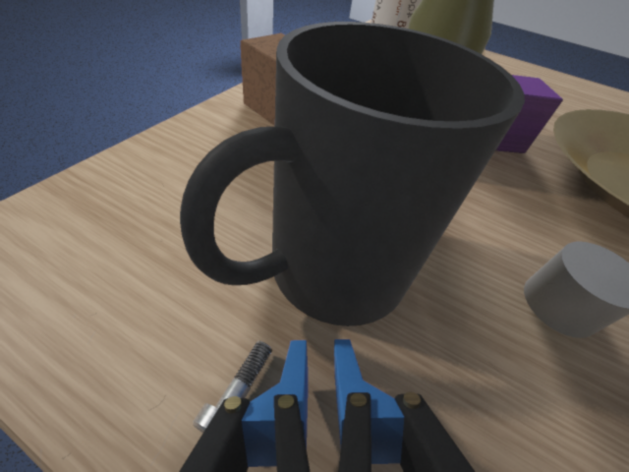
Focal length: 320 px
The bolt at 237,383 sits 11.8 cm from the camera.
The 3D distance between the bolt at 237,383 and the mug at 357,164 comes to 9.0 cm.
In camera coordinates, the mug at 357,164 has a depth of 8.4 cm.
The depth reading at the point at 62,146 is 135.9 cm.
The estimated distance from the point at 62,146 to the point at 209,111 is 150.3 cm.
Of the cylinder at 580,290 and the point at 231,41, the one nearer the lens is the cylinder at 580,290.
